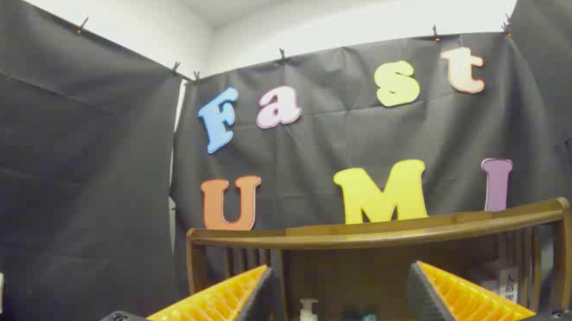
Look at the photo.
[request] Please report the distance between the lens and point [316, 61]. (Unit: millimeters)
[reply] around 1185 mm
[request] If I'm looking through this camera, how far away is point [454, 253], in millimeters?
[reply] around 508 mm
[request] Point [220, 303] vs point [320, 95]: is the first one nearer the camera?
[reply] yes
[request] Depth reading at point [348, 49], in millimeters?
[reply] around 1133 mm
